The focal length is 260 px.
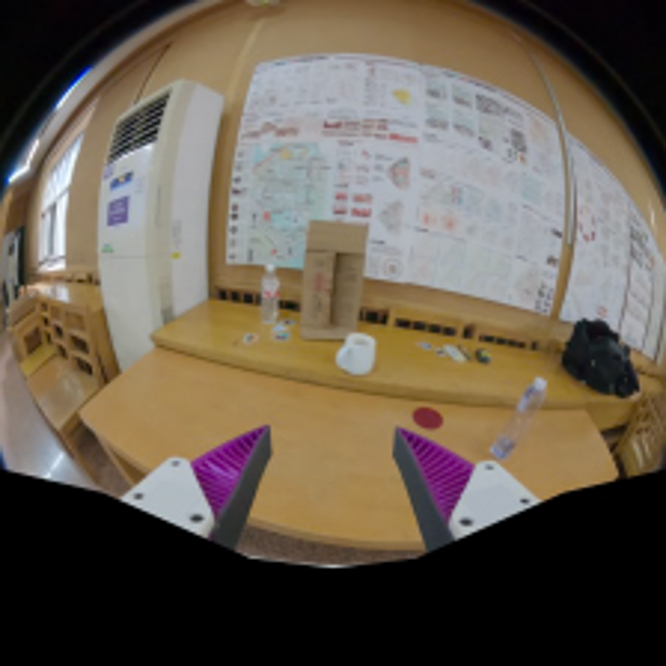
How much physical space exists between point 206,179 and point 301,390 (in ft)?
3.27

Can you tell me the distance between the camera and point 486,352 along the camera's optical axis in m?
0.90

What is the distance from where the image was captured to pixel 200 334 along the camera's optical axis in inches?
33.87

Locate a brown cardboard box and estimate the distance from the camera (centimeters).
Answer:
[334,275], 96.8 centimeters

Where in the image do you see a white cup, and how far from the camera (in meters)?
(358, 355), 0.703 meters

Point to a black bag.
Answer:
[599, 358]

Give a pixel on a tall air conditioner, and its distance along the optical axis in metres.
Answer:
(156, 209), 0.697 metres

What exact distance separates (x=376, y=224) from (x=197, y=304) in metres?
0.90

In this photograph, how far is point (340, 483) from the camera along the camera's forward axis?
460mm

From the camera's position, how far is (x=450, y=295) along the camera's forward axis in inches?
42.57

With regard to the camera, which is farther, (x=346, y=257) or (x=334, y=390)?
(x=346, y=257)

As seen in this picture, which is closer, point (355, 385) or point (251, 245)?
point (355, 385)

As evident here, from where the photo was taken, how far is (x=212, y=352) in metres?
0.78

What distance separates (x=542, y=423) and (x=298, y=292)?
1.15 metres

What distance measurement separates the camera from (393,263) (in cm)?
105.2

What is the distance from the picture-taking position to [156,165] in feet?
2.02

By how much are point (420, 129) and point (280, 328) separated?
104.3 cm

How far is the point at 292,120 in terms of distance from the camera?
0.86 m

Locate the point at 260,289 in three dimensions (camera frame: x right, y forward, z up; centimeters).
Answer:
(-35.4, 121.5, 20.4)

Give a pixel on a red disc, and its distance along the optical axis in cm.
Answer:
(426,414), 67.6 cm

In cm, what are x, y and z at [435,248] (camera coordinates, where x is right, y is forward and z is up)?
(43.1, 100.0, 35.4)

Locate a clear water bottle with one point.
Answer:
[269, 295]

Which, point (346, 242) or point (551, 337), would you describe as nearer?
point (346, 242)
